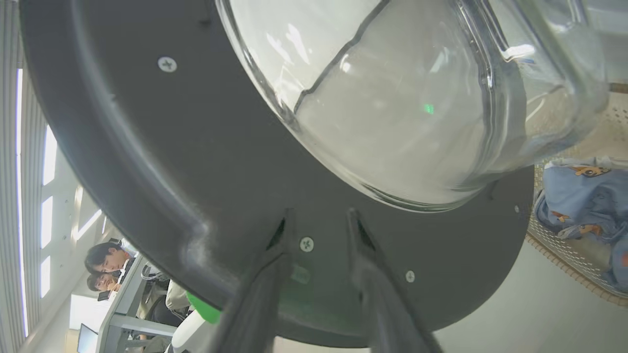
What is the distance between the camera and the surface at x=553, y=311? -> 35.4 centimeters
How far off is the surface at x=556, y=233 from whoever took this picture? -> 32.0 centimeters
The surface at x=553, y=311 and the surface at x=556, y=233: distance? -> 14.1 centimeters
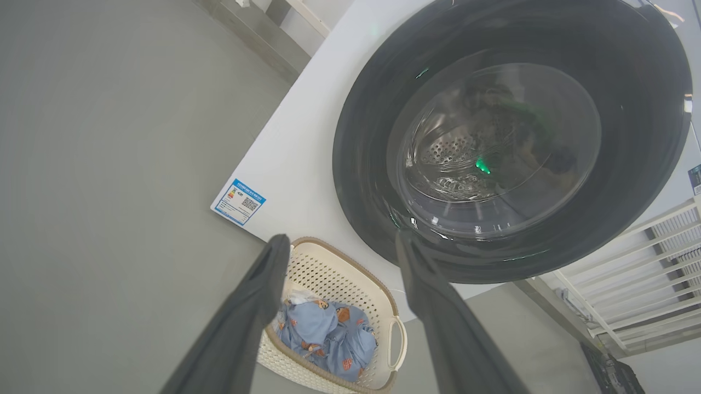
What is the distance between the camera and the surface at x=151, y=290? -> 38.7 centimeters
How far off is the surface at x=72, y=22 from whoever took this picture? -> 51.8 centimeters
The surface at x=84, y=310 and the surface at x=613, y=126: distance? -> 70.9 centimeters
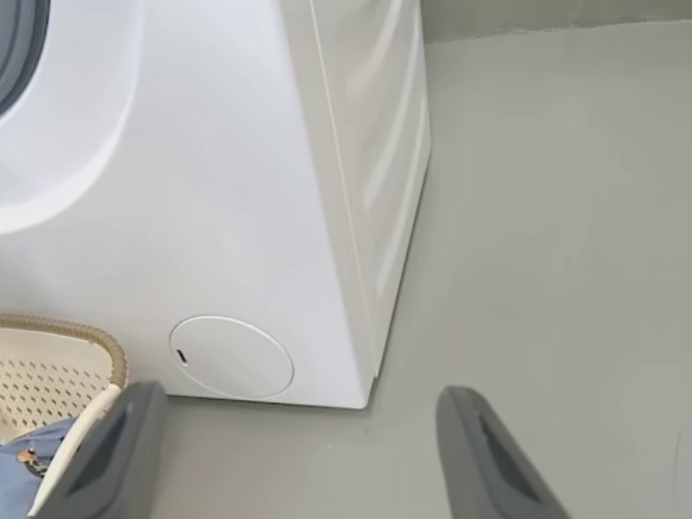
What is the distance between the camera and the surface at x=56, y=147? -> 44.2 centimeters
How far off is the surface at x=348, y=39 from whoever took this picture? -> 45.2 centimeters
The surface at x=439, y=129 and the surface at x=56, y=147: distance? -> 52.7 centimeters
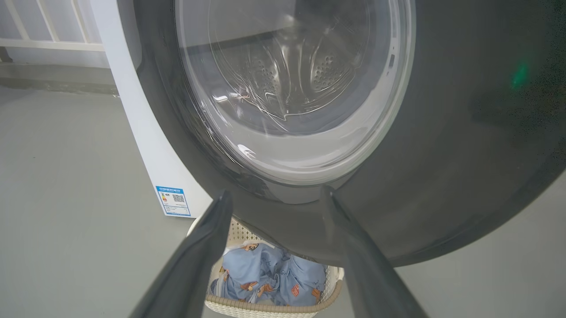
What is the distance between the camera and the surface at x=303, y=297? -> 38.3 centimeters
How far off is the surface at x=503, y=267 from whoever took this picture? -> 54.2 centimeters
The surface at x=303, y=297 and the surface at x=130, y=107: distance? -> 45.5 centimeters
